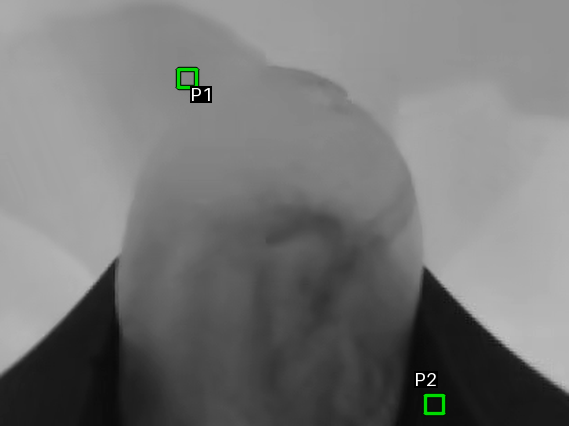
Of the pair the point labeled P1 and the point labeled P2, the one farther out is the point labeled P1.
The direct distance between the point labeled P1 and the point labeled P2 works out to 3 inches.
